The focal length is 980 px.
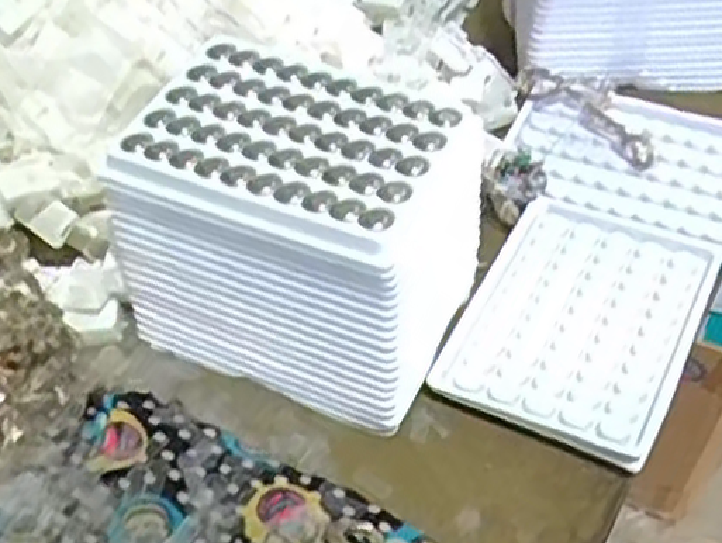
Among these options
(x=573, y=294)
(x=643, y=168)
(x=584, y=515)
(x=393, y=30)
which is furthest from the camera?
(x=393, y=30)

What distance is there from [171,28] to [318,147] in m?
0.13

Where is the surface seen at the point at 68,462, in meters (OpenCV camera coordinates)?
(-0.119, 0.077, 0.397)

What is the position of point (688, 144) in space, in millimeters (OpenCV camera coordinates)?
(171, -67, 513)

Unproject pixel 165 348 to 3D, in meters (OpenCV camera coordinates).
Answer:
(-0.088, 0.035, 0.442)

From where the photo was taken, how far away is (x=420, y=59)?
0.55 meters

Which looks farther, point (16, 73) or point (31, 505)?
point (16, 73)

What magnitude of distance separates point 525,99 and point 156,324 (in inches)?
9.53

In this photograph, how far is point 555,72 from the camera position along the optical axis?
1.783 feet

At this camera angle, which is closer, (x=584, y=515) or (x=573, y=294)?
(x=584, y=515)

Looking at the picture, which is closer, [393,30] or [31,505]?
[31,505]

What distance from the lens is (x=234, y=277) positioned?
15.51 inches

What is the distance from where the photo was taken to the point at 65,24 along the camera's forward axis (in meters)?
0.48

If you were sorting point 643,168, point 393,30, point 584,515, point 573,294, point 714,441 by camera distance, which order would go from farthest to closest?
point 714,441 > point 393,30 > point 643,168 > point 573,294 > point 584,515

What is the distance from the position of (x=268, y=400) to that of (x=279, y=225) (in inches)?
3.79

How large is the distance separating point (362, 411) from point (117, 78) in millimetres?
195

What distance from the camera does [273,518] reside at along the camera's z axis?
14.96 inches

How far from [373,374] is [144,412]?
0.330 ft

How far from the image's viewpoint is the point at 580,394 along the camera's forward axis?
0.41 m

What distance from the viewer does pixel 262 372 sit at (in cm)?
42.5

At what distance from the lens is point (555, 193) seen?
0.49 meters

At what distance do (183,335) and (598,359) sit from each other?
181 millimetres

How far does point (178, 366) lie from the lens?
0.44m
